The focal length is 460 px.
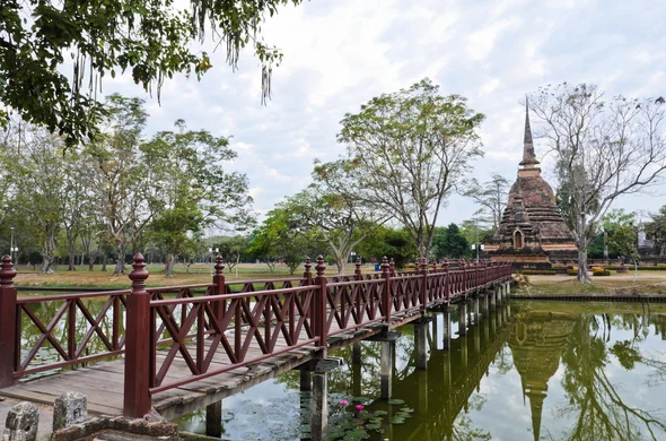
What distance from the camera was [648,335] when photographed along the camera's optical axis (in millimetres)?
16323

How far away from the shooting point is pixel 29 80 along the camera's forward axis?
18.1 feet

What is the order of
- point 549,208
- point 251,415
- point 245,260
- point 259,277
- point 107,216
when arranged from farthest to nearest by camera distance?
1. point 245,260
2. point 549,208
3. point 259,277
4. point 107,216
5. point 251,415

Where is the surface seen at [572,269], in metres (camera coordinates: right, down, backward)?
(17.66, 3.62, -34.12)

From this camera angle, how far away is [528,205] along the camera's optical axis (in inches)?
1655

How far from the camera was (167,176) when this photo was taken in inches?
1188

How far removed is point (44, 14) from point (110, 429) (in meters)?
4.21

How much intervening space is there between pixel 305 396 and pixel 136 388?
5.77 metres

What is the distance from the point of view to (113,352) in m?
5.89

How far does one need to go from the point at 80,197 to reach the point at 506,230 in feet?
113

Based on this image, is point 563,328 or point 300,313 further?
point 563,328

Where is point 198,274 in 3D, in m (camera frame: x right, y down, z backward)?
(-11.58, 4.60, -39.78)

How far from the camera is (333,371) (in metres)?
10.9

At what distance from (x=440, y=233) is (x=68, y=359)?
5428cm

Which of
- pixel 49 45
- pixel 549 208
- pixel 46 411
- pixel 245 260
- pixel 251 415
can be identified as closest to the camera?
pixel 46 411

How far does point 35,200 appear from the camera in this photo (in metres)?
32.1

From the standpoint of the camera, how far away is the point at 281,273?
43.2 m

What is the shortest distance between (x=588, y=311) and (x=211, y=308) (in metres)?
21.9

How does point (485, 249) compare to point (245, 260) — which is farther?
point (245, 260)

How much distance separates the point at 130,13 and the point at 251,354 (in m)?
4.31

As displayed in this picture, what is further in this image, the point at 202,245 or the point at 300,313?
the point at 202,245

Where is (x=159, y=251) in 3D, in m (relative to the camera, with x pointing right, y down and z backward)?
(-22.48, 4.03, -60.12)

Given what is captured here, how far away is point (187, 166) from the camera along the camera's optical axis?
1298 inches
